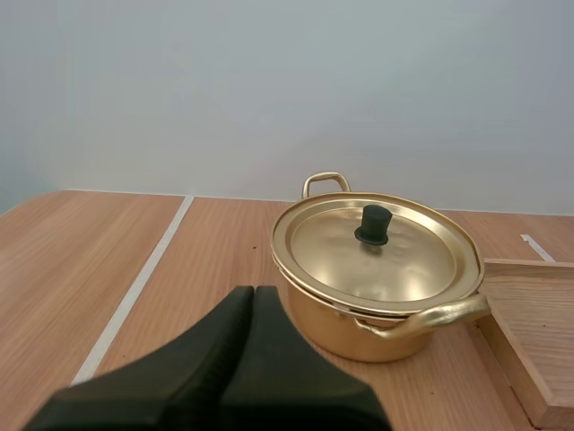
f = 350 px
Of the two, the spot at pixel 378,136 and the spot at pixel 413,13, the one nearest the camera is the spot at pixel 413,13.
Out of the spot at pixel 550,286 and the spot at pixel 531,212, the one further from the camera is the spot at pixel 531,212.
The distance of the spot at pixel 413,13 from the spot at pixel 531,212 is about 0.329 meters.
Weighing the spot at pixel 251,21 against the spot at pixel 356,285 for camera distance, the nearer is the spot at pixel 356,285.
